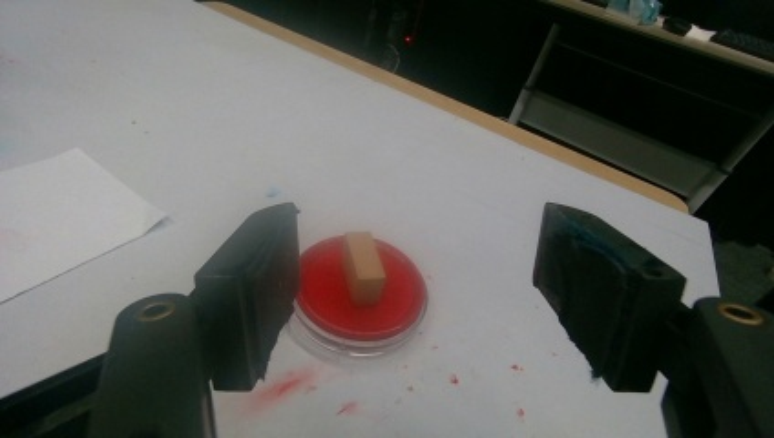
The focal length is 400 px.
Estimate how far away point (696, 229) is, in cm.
39.7
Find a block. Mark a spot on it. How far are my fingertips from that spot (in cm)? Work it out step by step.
Where the fingertips would meet: at (417, 241), depth ≈ 11.2 cm
Block: at (362, 269), depth ≈ 20.3 cm
Ahead = object depth - fingertip depth = 20.3 - 11.2 = 9.1 cm
Right of the fingertips ≈ -2.1 cm
Down from the fingertips ≈ 1.9 cm
Total distance = sqrt(ahead^2 + right^2 + down^2) = sqrt(9.1^2 + (-2.1)^2 + 1.9^2) = 9.5 cm
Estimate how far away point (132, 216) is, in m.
0.25
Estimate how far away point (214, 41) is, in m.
0.50
